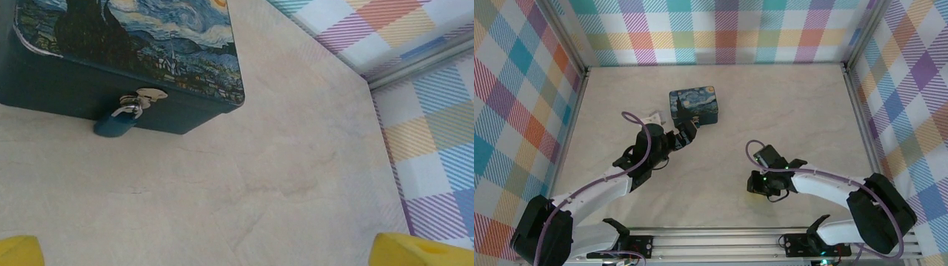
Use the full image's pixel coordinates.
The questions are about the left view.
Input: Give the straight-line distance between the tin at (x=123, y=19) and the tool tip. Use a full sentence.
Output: The distance from the fingertips to the tin at (x=123, y=19) is 166mm.
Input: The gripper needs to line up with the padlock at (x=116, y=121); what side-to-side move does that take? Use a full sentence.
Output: The left/right gap between the gripper fingers and the padlock at (x=116, y=121) measures 64mm to the left.
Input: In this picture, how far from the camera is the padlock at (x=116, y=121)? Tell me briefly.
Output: The depth of the padlock at (x=116, y=121) is 239mm.
